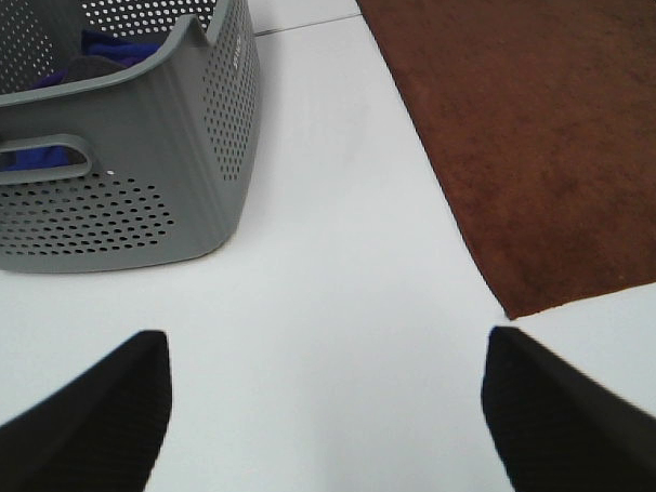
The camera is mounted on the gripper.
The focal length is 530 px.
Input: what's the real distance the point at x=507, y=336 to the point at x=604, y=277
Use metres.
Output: 0.352m.
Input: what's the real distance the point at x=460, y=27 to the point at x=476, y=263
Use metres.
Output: 0.357m.
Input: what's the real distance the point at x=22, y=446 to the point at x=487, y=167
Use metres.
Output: 0.479m.
